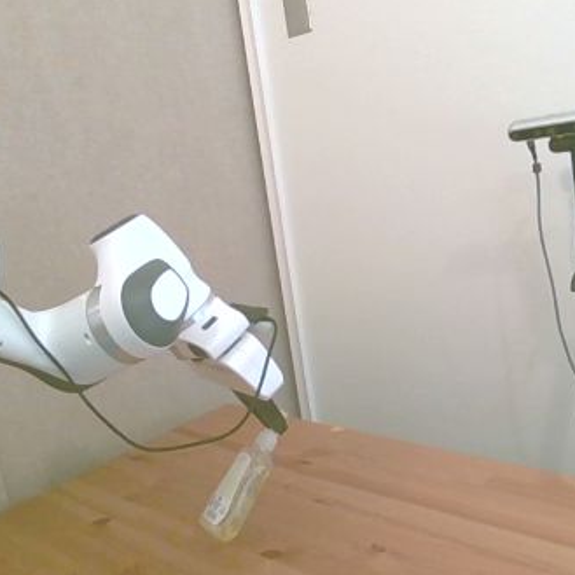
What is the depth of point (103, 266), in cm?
75.1
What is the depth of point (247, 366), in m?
0.803
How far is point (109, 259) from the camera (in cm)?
75.2
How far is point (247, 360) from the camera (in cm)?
80.3
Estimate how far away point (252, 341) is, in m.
0.810
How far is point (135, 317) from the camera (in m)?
0.707
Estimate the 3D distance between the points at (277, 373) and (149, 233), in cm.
21.8
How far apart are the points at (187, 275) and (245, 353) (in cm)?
11.6
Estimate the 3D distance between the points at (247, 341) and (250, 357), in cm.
1.9
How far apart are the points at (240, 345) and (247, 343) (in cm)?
0.8
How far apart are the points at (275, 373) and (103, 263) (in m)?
0.230
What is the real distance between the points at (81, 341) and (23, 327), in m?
0.059
